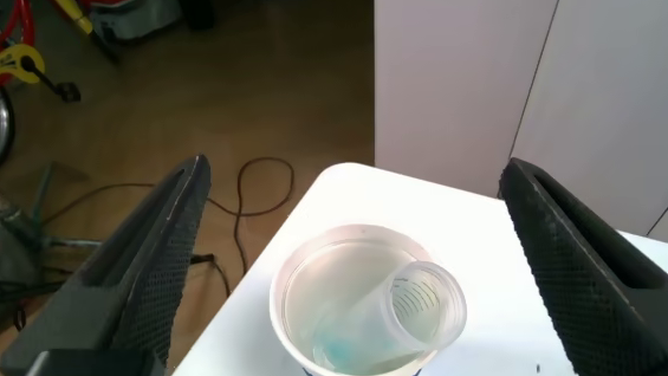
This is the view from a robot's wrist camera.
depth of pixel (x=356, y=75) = 2.0 m.
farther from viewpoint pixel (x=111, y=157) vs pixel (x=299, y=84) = Pixel (x=299, y=84).
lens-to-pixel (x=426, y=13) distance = 0.8 m.
